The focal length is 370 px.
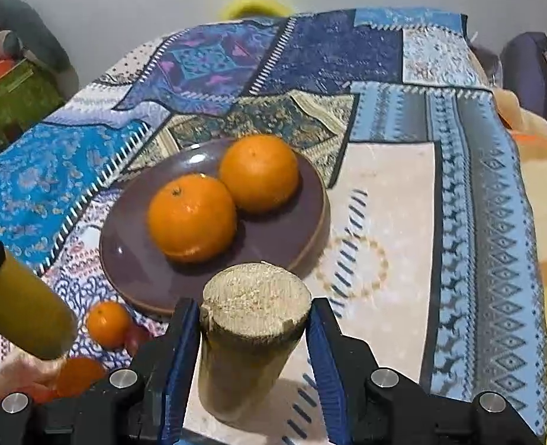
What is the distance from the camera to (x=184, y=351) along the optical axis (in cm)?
9.0

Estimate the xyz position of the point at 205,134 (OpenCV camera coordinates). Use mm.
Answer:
(-82, -107, 430)

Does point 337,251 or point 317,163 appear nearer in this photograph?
point 337,251

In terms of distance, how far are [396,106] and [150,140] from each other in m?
0.306

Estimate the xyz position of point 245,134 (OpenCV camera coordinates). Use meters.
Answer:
(-0.031, -0.100, 0.408)

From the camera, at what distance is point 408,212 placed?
0.280 meters

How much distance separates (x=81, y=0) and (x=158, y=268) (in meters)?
1.512

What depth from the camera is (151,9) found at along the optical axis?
123.4 centimetres

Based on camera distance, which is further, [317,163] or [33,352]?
[317,163]

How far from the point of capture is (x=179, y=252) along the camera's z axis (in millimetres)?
253

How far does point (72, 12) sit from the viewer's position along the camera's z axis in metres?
1.226

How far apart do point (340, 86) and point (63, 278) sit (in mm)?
393

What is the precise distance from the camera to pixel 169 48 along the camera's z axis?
0.563m

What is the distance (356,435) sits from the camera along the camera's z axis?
0.215ft

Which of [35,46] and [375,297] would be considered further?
[35,46]

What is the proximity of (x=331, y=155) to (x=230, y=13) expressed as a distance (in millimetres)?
1153

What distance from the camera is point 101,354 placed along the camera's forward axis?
234 mm

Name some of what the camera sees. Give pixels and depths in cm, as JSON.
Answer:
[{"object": "patchwork cloth", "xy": [41, 178], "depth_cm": 38.3}, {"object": "small orange", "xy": [107, 323], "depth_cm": 22.7}, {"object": "dark purple plate", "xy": [136, 266], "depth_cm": 28.1}]
